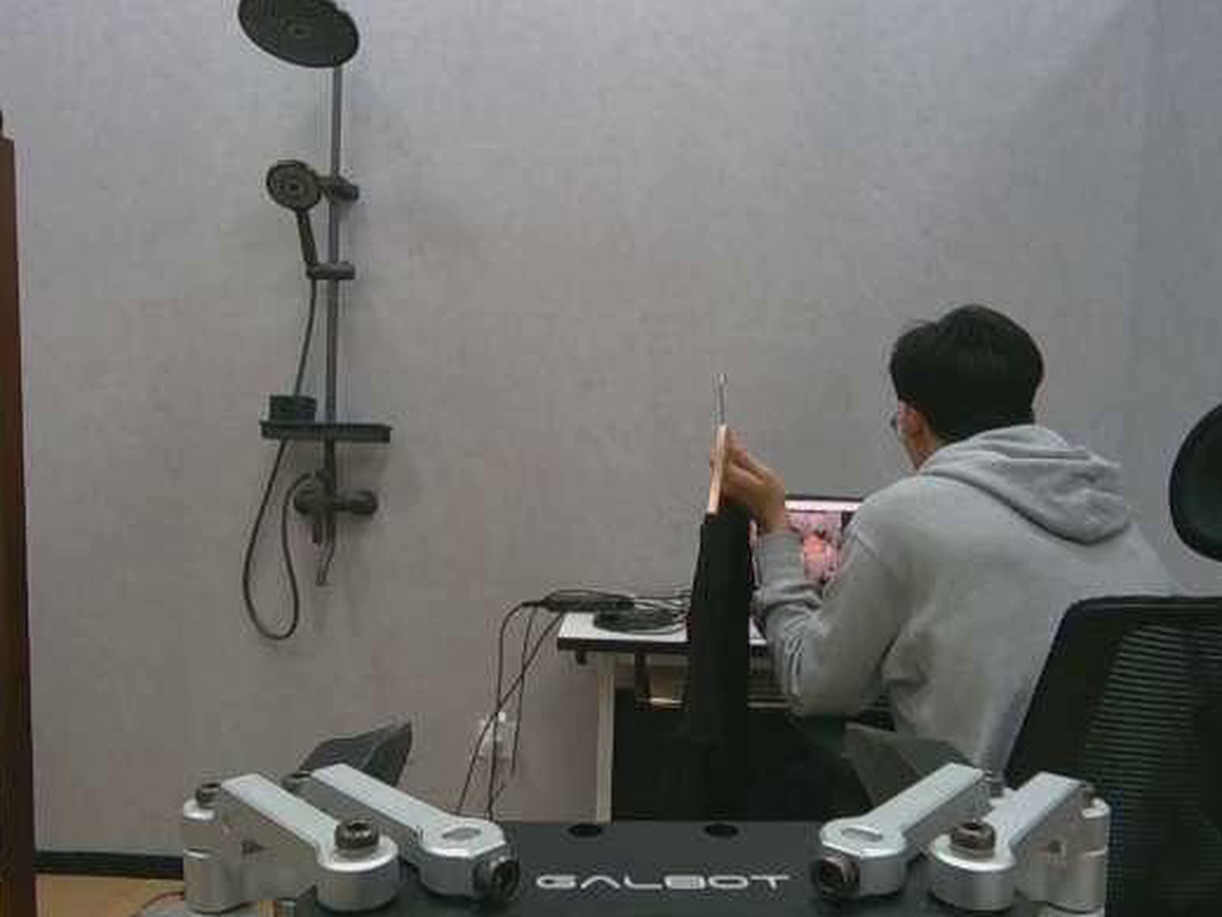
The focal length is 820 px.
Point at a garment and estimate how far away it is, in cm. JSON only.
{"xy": [969, 558], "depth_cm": 89.1}
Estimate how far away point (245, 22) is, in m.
1.514
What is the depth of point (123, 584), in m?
1.886
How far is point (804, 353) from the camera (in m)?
1.832
